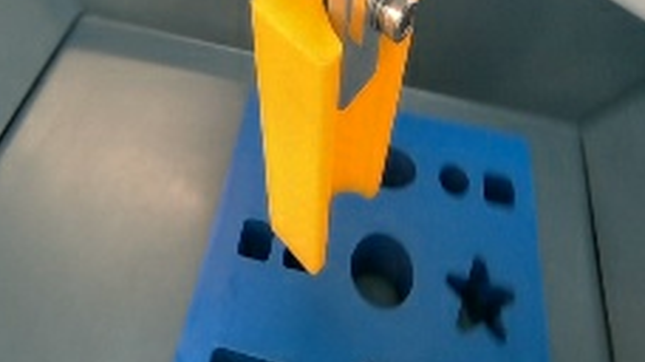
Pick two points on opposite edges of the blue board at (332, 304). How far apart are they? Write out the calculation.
True span ≈ 22.9 cm
Edges: (193, 304), (541, 304)
Span in pixels = 541 - 193 = 348 px
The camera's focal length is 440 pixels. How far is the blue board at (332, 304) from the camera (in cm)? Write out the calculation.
Depth = focal length · true span / span in pixels = 440 · 22.9 / 348 = 29.0 cm
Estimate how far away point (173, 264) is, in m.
0.359
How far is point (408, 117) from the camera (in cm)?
36.3
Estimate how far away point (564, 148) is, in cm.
41.1
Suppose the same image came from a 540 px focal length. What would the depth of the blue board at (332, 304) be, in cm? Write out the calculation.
Depth = focal length · true span / span in pixels = 540 · 22.9 / 348 = 35.5 cm
